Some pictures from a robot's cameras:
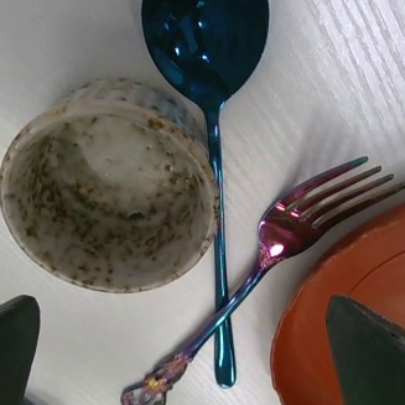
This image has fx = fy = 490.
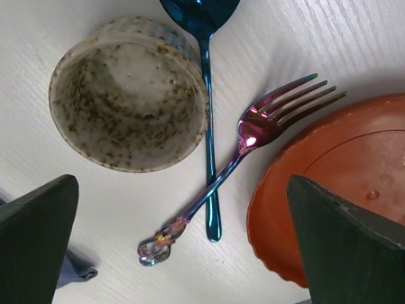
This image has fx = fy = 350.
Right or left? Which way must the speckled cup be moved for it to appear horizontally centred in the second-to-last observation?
right
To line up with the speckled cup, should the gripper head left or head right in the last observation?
left
